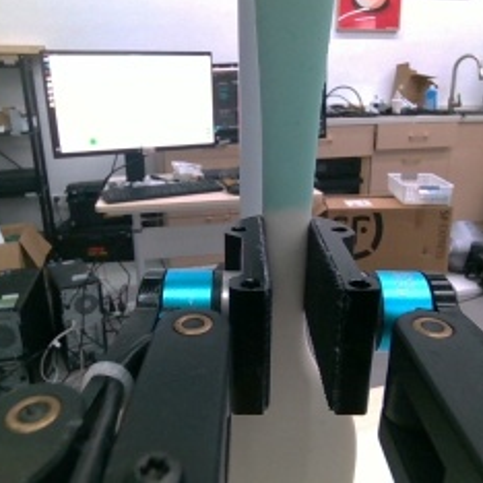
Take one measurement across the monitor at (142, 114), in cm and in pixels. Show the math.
Real span ~ 60.7 cm
Edges: (47, 113), (212, 116)
Span in the image = sqrt((212 - 47)**2 + (116 - 113)**2) = 165 px
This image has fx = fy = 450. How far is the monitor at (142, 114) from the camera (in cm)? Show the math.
Depth = focal length * real span / span in the image = 450 * 60.7 / 165 = 165.5 cm
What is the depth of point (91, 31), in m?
2.695
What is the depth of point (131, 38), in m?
2.744
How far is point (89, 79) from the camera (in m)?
1.576
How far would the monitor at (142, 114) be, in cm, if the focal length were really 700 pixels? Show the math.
Depth = focal length * real span / span in the image = 700 * 60.7 / 165 = 257.5 cm
